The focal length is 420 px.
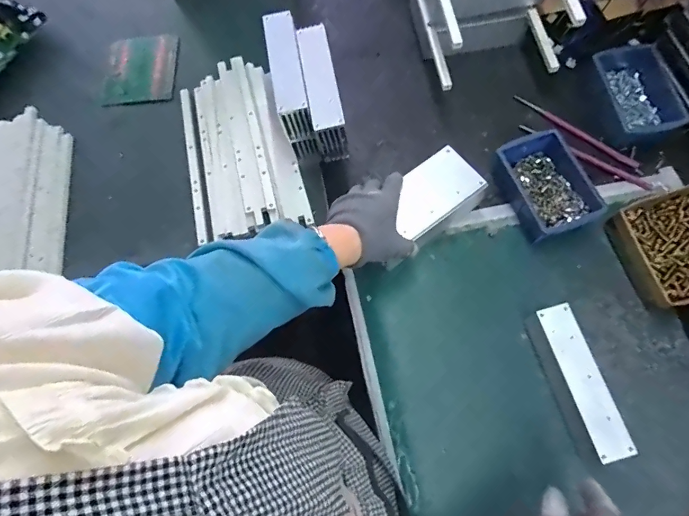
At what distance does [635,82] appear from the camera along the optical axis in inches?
25.76

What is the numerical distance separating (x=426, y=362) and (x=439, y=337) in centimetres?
4.1

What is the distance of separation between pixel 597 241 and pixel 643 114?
0.23 meters

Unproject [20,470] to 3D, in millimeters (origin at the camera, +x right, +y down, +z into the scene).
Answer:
(-115, 76, 154)

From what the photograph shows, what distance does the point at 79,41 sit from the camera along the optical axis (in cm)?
86.1

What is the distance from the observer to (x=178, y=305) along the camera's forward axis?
0.32 m

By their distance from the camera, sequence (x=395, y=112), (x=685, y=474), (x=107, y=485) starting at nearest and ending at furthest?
(x=107, y=485) → (x=685, y=474) → (x=395, y=112)

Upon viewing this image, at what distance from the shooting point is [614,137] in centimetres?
61.4

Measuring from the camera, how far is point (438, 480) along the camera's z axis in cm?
55.0

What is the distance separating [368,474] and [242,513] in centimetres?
22.7

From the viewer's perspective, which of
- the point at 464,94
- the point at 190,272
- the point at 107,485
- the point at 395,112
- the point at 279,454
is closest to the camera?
the point at 107,485

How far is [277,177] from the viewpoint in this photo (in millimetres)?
627

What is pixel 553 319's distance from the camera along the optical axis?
49.0cm

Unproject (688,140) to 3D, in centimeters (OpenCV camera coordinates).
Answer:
(53.0, -18.1, 63.4)

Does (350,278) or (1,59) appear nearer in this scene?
(350,278)

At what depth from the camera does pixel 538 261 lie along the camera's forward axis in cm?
58.1

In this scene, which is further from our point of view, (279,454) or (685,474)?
(685,474)

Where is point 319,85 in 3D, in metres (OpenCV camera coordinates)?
(-0.033, -0.226, 0.552)

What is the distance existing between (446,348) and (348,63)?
491 millimetres

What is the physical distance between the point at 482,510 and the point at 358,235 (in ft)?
1.22

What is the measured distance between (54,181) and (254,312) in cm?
48.9

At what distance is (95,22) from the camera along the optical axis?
891 millimetres

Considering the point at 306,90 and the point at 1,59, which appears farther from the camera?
the point at 1,59
